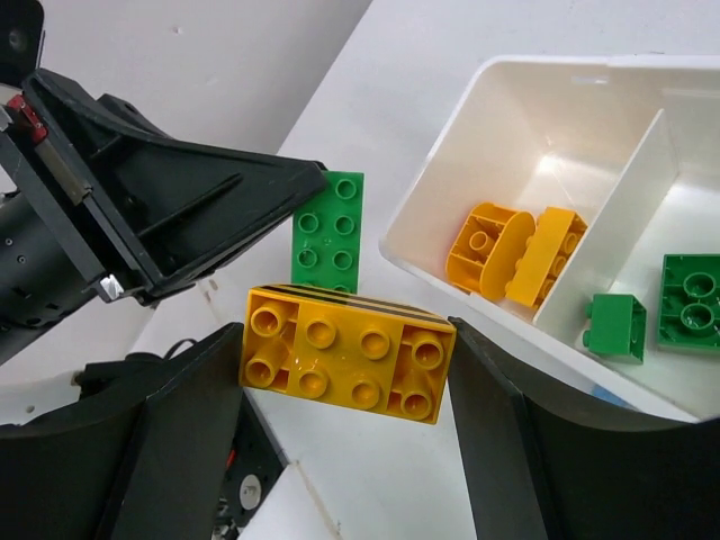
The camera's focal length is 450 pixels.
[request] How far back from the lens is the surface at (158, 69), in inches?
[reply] The camera is 21.8 inches from the surface at (158, 69).
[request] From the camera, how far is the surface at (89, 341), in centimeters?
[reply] About 67.7 centimeters from the camera.
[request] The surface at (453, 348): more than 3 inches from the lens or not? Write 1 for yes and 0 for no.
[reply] 1
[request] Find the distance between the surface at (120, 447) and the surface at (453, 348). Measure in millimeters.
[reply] It's about 88 millimeters.
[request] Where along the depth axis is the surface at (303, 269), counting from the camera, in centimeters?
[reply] Its depth is about 20.3 centimeters.
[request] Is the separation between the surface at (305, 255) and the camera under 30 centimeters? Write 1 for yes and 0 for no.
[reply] 1
